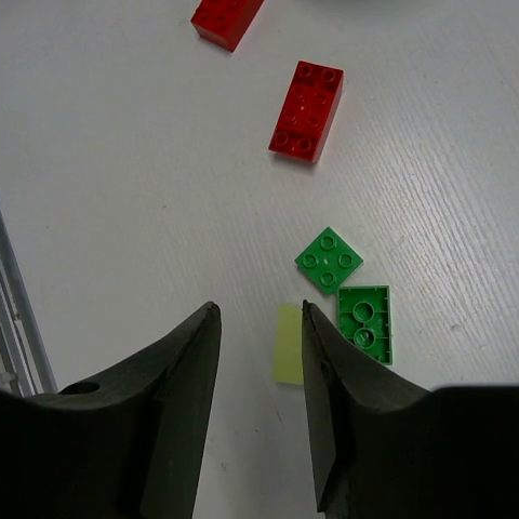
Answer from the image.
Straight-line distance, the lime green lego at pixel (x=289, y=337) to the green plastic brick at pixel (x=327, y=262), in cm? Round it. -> 5 cm
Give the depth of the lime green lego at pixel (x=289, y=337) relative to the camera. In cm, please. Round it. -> 26 cm
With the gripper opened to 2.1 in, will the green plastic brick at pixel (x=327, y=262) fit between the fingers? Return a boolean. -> True
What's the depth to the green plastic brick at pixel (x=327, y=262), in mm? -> 265 mm
